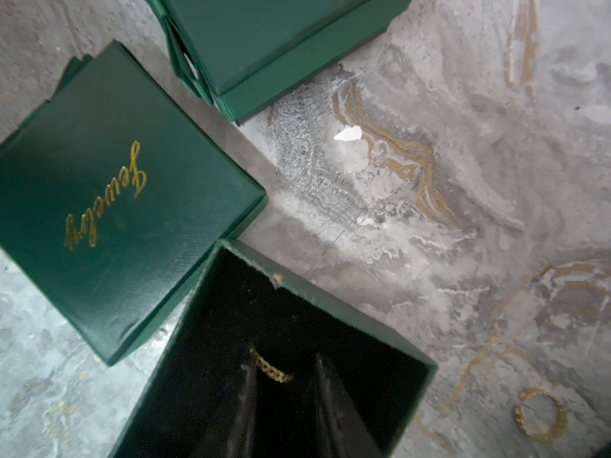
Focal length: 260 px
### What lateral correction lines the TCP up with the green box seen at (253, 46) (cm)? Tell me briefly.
1.2 cm to the left, approximately.

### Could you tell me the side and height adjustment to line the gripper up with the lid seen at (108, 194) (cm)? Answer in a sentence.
Shift it 6.8 cm to the left and 5.4 cm up.

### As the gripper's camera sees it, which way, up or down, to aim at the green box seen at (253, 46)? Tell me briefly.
Looks like up.

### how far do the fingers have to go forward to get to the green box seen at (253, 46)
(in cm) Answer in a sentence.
The green box seen at (253, 46) is 3.7 cm ahead.

